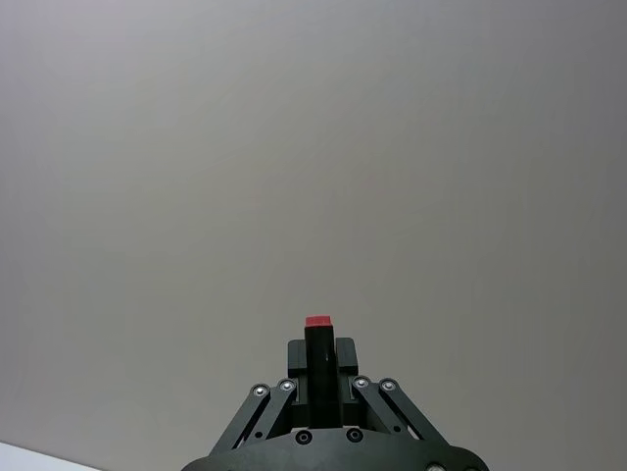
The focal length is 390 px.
Query: 70 cm: is point column 425, row 110 farther than that from the camera? (Y/N)
Result: N
Query: whats closer to the camera point column 409, row 14 or point column 61, row 246
Result: point column 409, row 14
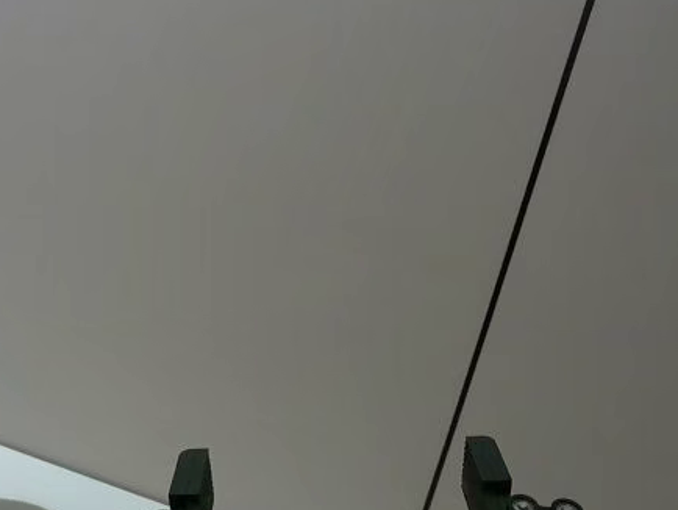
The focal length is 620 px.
Query: 30 cm: is point column 333, row 93 farther than that from the camera? (Y/N)
Result: Y
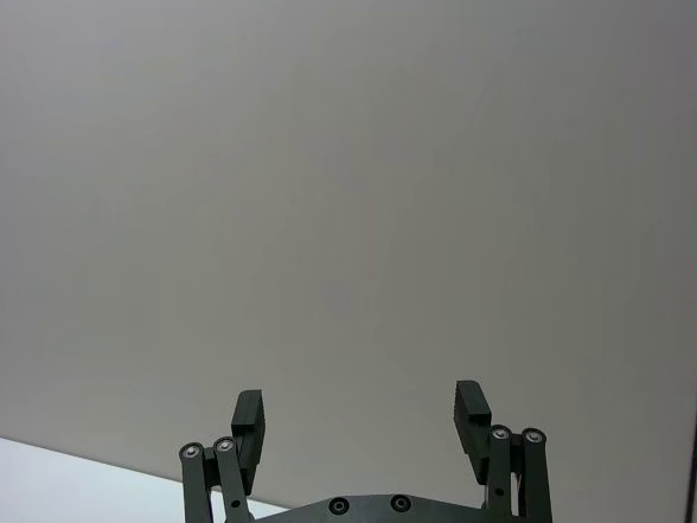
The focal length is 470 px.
Query: 20 cm: is point column 376, row 109 farther than that from the camera? (Y/N)
Result: Y
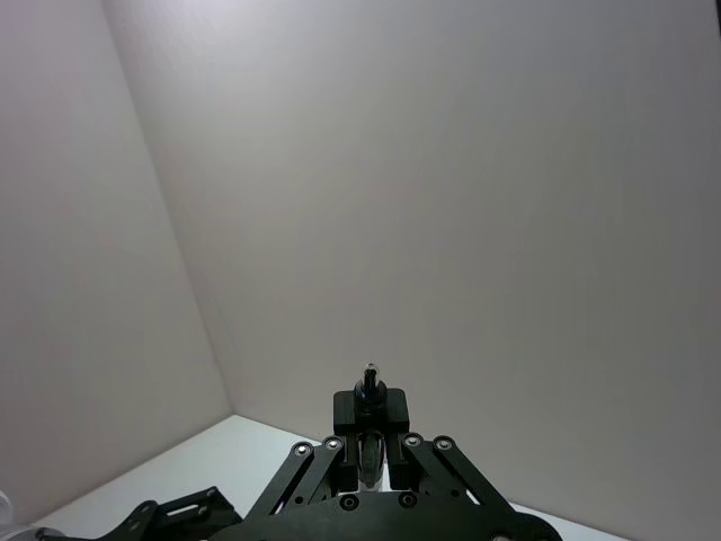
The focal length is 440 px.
Query: 190 cm: is point column 142, row 406 farther than that from the camera? (Y/N)
Result: N
